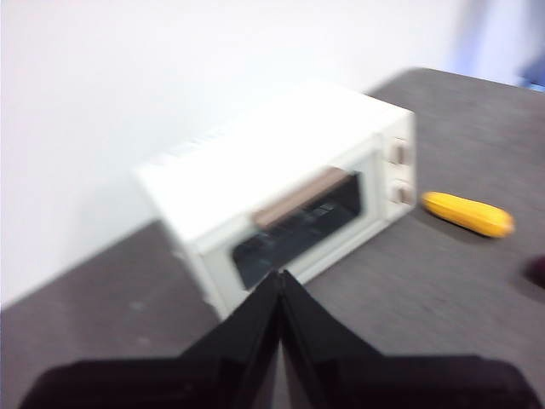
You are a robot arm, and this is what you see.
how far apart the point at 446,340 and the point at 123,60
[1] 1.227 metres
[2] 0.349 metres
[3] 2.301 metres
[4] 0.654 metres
[4] 0.654 metres
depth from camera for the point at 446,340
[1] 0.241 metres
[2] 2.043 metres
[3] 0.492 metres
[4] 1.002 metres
[3] 0.492 metres
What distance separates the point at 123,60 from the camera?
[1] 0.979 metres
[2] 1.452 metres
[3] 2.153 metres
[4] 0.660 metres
[4] 0.660 metres
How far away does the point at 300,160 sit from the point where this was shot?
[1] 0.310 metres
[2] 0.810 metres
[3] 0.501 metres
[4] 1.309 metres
[3] 0.501 metres
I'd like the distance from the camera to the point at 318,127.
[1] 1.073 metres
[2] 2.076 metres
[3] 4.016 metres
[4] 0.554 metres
[4] 0.554 metres
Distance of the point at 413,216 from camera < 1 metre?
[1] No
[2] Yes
[2] Yes
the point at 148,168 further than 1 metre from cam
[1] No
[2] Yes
[1] No
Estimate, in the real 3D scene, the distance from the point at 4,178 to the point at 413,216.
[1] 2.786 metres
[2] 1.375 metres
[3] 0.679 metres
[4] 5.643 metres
[3] 0.679 metres
